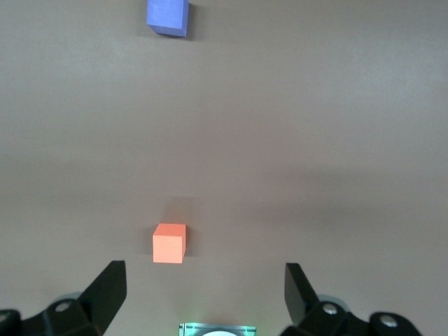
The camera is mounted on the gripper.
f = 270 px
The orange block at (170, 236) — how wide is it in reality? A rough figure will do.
7 cm wide.
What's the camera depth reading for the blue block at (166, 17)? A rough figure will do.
Looks like 46 cm.
